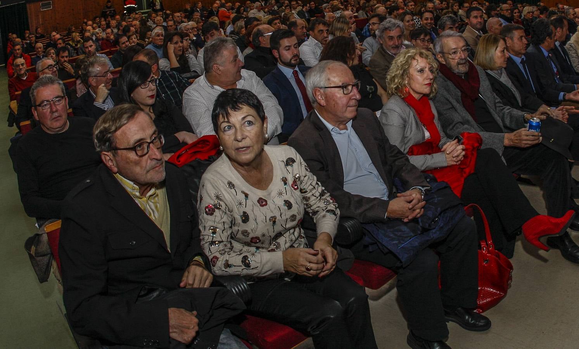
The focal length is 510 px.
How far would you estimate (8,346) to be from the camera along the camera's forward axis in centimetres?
252

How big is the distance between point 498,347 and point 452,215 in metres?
0.60

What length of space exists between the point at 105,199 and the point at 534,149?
8.06 ft

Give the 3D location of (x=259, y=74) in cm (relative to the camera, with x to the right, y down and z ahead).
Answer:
(-29, -95, 487)

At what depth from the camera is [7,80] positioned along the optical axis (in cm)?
1226

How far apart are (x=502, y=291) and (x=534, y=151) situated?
1027mm

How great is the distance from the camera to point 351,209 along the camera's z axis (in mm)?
2219

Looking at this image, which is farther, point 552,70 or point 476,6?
point 476,6

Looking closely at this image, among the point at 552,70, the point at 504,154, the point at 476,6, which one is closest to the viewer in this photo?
the point at 504,154

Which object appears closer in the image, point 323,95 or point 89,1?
point 323,95

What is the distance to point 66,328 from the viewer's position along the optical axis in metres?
2.66

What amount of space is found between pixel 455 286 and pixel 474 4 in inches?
342

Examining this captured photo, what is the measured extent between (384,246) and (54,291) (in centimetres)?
203

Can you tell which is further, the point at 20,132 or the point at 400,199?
the point at 20,132

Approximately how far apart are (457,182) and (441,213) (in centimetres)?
49

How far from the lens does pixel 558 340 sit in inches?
87.1

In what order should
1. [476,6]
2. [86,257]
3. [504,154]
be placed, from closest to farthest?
1. [86,257]
2. [504,154]
3. [476,6]

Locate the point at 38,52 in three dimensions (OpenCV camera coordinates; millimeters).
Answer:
(-4873, -2361, 9930)

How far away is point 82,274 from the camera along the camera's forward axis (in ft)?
5.32

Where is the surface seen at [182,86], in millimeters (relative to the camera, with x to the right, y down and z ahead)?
(-807, -662, 3854)

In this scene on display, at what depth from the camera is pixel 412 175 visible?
7.95 ft

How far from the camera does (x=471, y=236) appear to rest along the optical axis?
2268mm

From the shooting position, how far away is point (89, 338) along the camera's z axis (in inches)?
68.1
